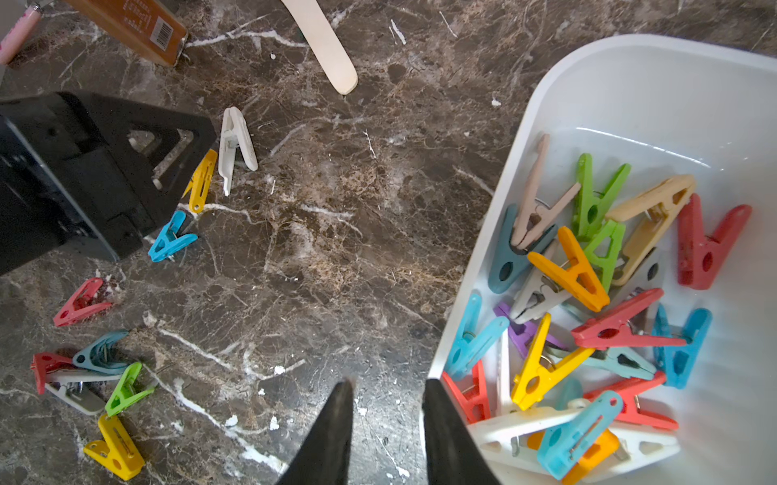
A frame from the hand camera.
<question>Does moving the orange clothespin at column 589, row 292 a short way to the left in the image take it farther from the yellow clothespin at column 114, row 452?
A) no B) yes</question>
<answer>A</answer>
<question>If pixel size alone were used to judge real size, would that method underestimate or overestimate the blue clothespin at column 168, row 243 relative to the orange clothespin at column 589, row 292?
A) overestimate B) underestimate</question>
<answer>B</answer>
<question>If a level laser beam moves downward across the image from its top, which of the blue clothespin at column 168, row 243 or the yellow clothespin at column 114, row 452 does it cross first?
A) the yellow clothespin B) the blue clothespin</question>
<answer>B</answer>
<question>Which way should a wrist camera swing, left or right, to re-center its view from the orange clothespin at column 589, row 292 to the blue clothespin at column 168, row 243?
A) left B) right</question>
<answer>A</answer>
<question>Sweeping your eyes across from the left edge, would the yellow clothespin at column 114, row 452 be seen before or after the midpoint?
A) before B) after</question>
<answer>A</answer>
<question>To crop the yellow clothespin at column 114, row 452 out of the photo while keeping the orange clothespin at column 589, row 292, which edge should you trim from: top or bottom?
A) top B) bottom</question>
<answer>B</answer>
